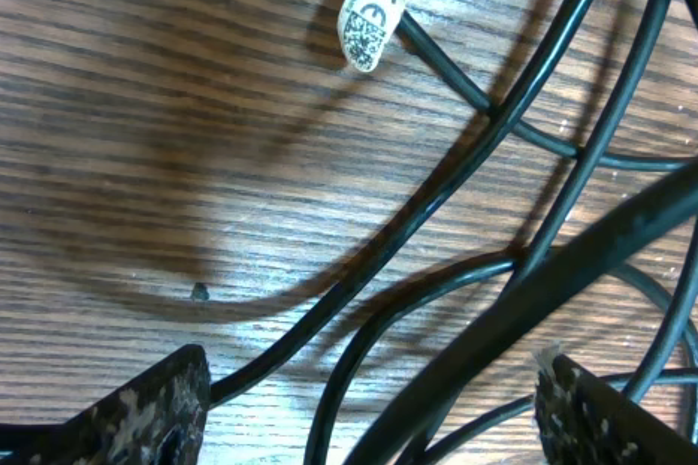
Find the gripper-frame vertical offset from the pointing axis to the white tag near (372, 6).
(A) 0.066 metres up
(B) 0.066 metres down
A
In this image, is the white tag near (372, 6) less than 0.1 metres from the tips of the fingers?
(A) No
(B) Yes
B
